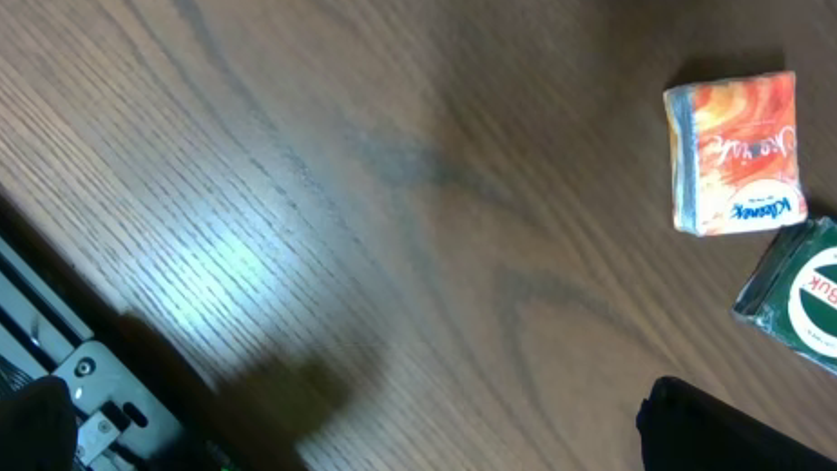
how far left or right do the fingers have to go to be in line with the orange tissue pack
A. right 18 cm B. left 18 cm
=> A
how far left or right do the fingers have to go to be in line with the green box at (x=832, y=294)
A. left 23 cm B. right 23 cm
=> B
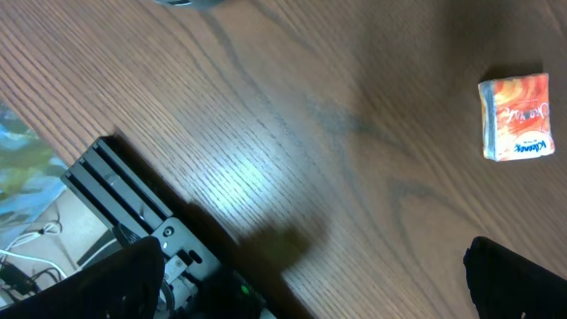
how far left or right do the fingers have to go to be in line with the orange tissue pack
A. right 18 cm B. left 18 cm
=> A
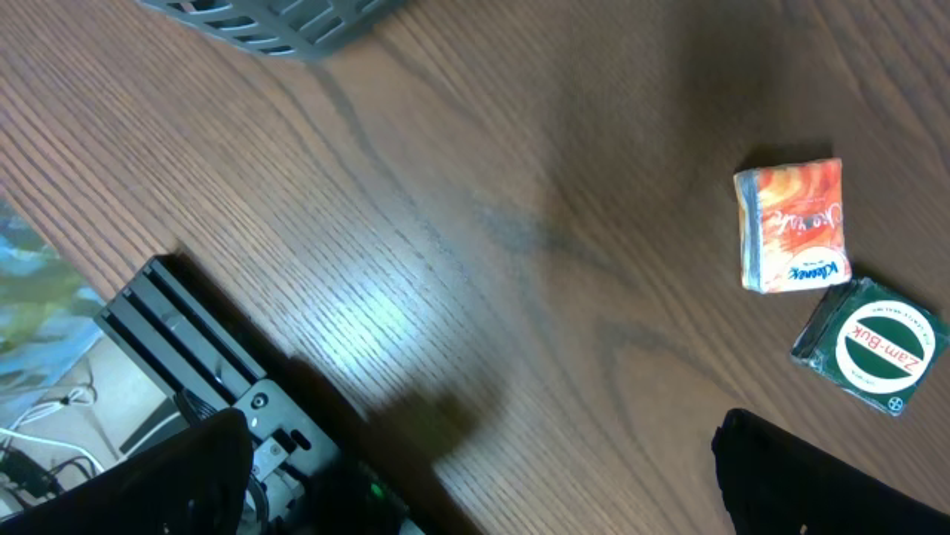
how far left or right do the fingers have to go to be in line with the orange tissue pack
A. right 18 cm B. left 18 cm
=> A
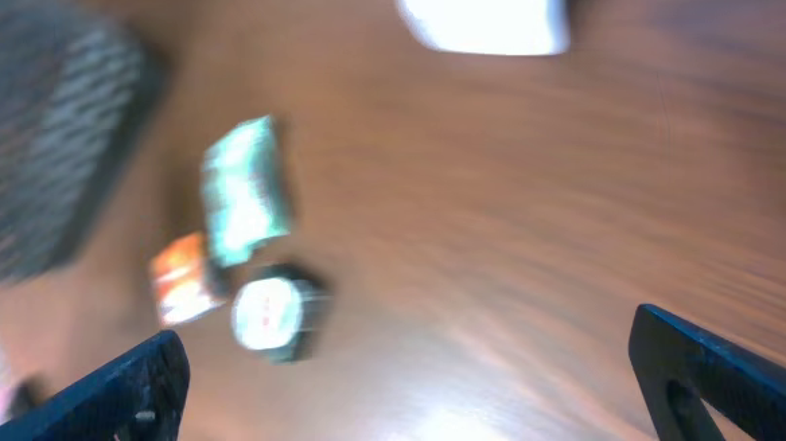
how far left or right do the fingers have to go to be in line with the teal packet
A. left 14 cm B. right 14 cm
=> A
